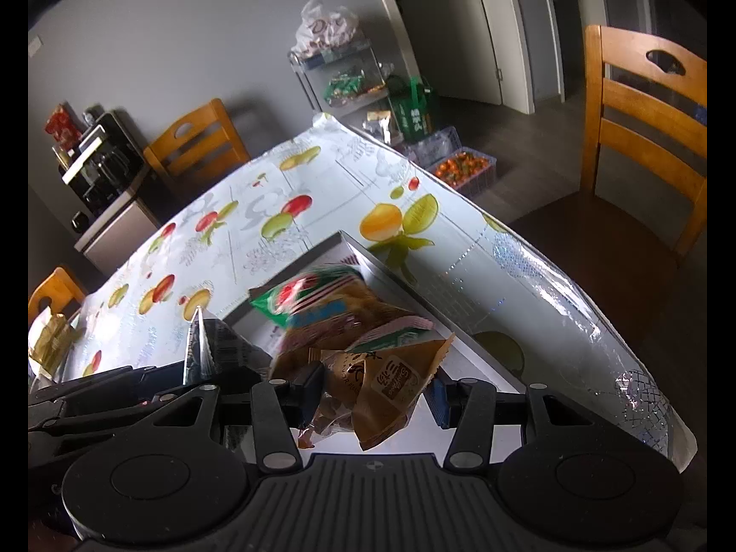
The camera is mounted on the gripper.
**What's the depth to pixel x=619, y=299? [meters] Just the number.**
0.51

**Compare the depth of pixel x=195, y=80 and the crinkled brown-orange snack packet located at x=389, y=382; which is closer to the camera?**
crinkled brown-orange snack packet located at x=389, y=382

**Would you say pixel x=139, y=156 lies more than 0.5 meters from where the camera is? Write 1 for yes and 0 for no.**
1

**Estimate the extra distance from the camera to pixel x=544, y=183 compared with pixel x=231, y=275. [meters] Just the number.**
0.96

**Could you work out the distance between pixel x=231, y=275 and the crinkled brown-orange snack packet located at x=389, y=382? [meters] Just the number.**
0.35

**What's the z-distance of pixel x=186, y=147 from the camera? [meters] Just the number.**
1.14

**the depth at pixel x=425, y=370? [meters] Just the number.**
0.12

